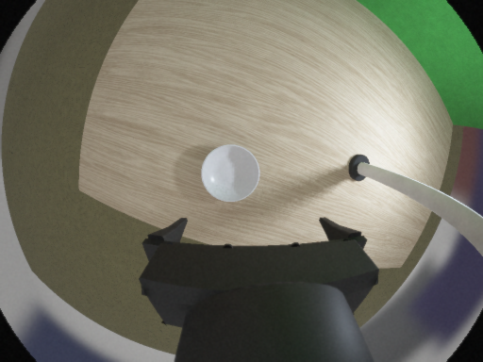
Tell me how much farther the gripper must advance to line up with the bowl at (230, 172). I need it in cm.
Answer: About 32.2cm, forward only.
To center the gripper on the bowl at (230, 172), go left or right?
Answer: Left, judging by the image.
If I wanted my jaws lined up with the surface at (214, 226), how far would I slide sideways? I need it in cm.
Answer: Just about 9.4cm left.
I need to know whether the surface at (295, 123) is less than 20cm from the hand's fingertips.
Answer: no
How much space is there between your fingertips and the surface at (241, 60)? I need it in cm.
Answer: roughly 42.9cm
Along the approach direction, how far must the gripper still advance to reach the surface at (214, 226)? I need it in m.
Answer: Something like 0.317m.
